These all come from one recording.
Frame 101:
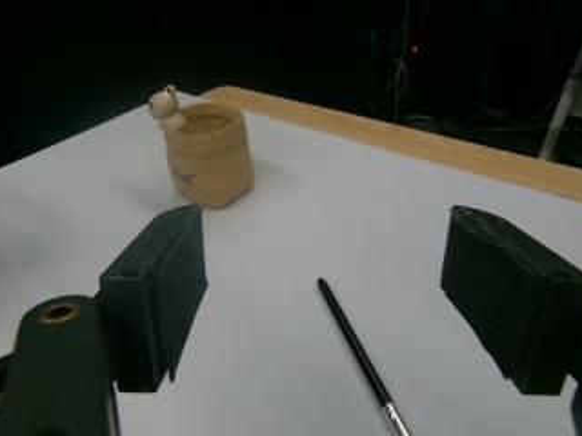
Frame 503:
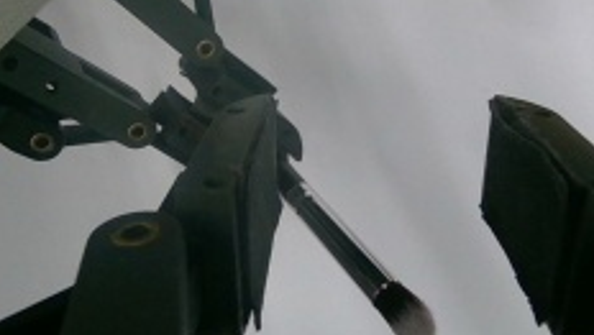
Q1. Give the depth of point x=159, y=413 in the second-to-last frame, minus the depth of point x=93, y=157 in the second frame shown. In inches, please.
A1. -1.8 inches.

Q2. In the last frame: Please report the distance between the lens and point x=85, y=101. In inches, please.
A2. 5.4 inches.

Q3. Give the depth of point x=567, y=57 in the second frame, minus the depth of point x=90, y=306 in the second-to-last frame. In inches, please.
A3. 7.6 inches.

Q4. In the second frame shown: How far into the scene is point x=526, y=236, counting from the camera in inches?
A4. 3.5 inches.

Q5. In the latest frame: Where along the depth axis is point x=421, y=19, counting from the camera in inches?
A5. 10.4 inches.

